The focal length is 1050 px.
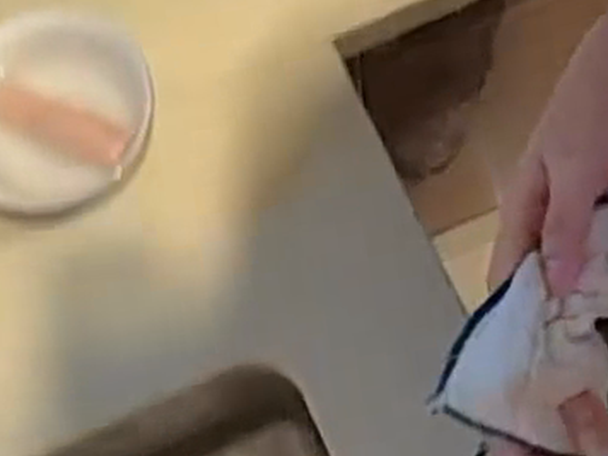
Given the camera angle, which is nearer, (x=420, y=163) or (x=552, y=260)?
(x=552, y=260)

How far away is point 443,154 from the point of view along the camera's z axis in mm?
1490

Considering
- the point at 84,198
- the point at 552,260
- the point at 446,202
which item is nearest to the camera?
the point at 552,260

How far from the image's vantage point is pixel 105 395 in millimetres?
633

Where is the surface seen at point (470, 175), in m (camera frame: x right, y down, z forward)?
(0.237, -0.075, 1.483)

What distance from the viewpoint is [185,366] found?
2.090ft

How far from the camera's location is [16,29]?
62.5 cm

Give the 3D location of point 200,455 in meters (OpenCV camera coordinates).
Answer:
(-0.078, 0.173, 0.811)

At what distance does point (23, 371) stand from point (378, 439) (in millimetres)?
217

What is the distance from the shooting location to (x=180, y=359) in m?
0.638

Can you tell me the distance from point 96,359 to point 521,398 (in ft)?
0.981

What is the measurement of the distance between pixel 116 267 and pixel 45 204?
0.064 metres

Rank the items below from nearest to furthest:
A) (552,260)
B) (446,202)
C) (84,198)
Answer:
(552,260) → (84,198) → (446,202)

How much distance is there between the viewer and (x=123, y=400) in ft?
2.078

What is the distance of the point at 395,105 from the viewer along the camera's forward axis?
4.772ft

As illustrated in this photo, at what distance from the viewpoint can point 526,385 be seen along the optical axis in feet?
1.406

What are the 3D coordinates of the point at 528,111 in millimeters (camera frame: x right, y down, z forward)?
(322, -167, 1490)

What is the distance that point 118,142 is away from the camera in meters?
0.642

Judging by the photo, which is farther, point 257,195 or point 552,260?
point 257,195

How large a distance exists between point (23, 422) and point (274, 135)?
233 millimetres

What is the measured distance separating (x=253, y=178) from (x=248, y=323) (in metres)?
0.096

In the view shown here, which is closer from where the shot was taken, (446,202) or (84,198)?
(84,198)

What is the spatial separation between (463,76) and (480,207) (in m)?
0.187
